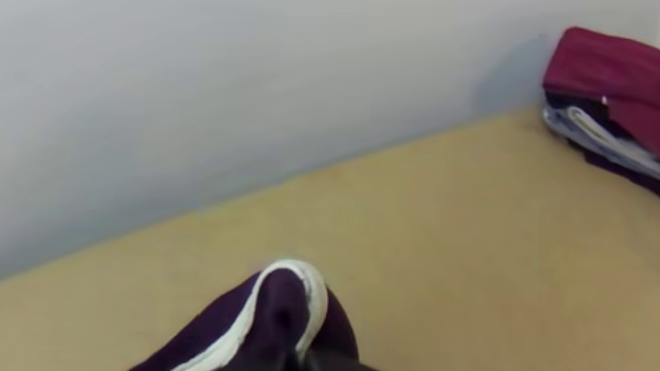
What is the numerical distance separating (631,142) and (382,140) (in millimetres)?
349

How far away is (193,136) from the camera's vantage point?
0.53 metres

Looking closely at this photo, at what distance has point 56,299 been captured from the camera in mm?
432

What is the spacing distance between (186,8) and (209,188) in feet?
0.77

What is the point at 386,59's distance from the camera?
1.914 ft

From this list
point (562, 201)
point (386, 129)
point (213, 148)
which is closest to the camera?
point (562, 201)

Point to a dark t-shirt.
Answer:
(200, 333)

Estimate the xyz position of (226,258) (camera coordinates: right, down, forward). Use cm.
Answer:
(-10.7, 7.6, 46.5)

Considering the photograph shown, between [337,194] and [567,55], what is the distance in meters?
0.36

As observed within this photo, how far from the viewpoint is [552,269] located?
0.43 metres

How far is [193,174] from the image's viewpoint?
0.56 meters

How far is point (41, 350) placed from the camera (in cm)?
38.3

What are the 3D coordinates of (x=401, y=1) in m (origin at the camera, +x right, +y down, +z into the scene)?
(0.092, -0.232, 0.543)

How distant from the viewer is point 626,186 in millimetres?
511

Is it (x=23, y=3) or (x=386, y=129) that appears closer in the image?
(x=23, y=3)

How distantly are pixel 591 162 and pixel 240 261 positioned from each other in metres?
0.47

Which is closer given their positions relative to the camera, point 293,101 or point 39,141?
point 39,141

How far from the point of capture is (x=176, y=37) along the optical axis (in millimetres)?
455
